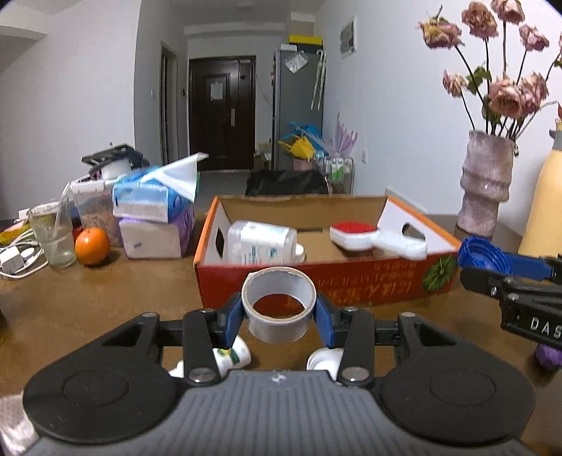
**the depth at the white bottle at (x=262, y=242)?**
around 31.6 centimeters

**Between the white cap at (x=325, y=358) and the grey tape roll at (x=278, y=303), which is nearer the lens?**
the white cap

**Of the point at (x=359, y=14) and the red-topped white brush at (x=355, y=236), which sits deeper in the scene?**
the point at (x=359, y=14)

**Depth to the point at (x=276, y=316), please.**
around 27.4 centimeters

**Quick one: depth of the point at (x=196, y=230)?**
around 47.6 centimeters

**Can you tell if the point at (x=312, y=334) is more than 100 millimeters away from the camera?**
yep

